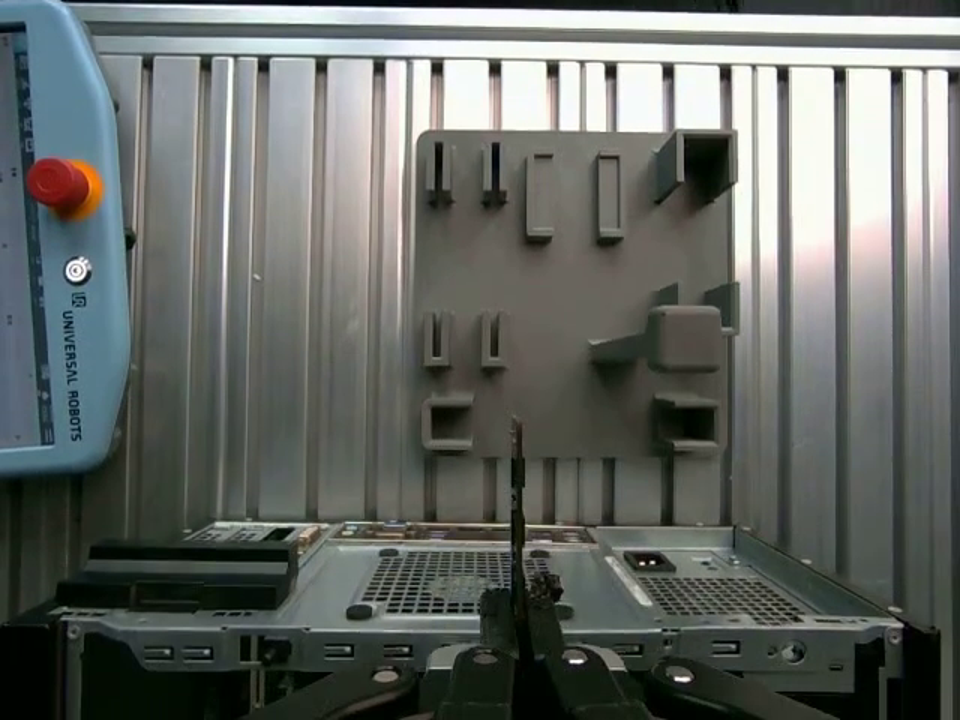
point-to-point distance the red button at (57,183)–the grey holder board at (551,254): 297 mm
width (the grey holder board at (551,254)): 202 mm
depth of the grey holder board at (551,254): 392 mm
